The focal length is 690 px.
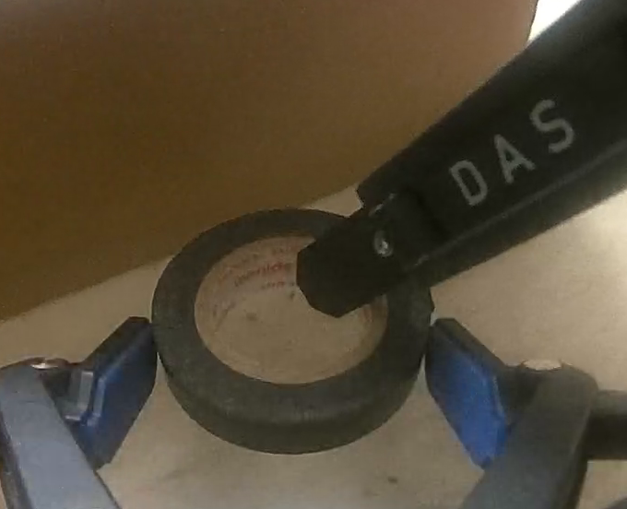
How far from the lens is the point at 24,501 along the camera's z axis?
73 mm

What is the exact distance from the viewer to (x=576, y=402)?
98 millimetres

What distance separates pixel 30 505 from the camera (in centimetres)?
7.0

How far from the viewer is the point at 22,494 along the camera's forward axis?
0.240 feet

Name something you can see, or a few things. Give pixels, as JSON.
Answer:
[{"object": "cardboard box", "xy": [65, 112]}]

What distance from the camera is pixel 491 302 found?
240mm

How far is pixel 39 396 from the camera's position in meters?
0.10

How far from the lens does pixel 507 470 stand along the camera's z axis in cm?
7.9

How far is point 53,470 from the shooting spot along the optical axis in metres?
0.08

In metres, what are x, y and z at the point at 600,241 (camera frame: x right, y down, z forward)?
(0.112, -0.004, 0.257)
